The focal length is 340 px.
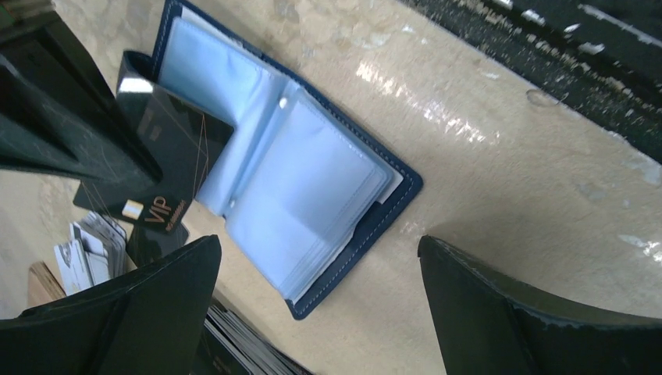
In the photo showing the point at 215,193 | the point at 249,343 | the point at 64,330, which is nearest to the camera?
the point at 64,330

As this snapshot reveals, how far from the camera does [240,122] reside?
0.17 metres

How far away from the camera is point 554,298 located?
0.08m

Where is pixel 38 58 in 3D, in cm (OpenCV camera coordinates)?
(-11.7, -5.2, 13.1)

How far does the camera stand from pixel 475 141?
0.13 m

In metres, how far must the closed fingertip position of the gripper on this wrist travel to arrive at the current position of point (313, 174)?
0.04

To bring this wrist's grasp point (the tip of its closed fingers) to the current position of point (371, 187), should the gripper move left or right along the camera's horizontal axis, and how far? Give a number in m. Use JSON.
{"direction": "right", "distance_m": 0.023}

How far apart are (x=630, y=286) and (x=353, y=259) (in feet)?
0.35

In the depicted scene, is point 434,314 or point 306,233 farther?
point 306,233

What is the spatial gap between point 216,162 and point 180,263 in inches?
3.43

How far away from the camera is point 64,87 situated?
0.458 feet

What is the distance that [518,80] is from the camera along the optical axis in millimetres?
122

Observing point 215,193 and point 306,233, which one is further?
point 215,193

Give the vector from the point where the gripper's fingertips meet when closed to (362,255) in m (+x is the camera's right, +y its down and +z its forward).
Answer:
(0.021, 0.008, 0.017)

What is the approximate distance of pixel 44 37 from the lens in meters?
0.14

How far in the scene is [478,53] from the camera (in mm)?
126

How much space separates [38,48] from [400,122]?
0.15m

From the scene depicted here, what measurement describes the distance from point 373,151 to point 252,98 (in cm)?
6.7

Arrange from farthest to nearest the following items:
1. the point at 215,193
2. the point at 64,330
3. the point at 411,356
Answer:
1. the point at 215,193
2. the point at 411,356
3. the point at 64,330

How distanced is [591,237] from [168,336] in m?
0.15

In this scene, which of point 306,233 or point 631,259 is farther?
point 306,233

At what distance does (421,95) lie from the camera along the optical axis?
14.1cm

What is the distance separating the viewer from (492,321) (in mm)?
82

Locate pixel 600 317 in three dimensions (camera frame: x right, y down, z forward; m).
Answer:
(0.052, 0.025, 0.065)

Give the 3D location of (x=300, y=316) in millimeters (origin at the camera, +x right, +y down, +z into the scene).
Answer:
(-19, 69, 184)

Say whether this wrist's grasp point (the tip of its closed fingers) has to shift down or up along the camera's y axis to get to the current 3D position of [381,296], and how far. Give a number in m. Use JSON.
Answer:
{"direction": "down", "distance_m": 0.030}
